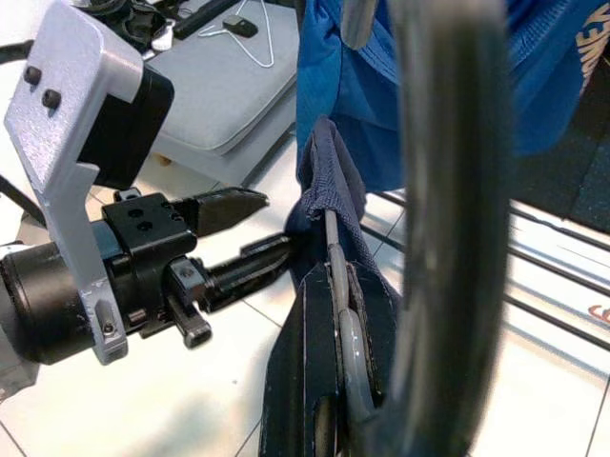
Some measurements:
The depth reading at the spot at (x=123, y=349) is 6.6 inches.
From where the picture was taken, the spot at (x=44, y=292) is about 5.8 inches away.
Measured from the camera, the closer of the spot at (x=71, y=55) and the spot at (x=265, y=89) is the spot at (x=71, y=55).
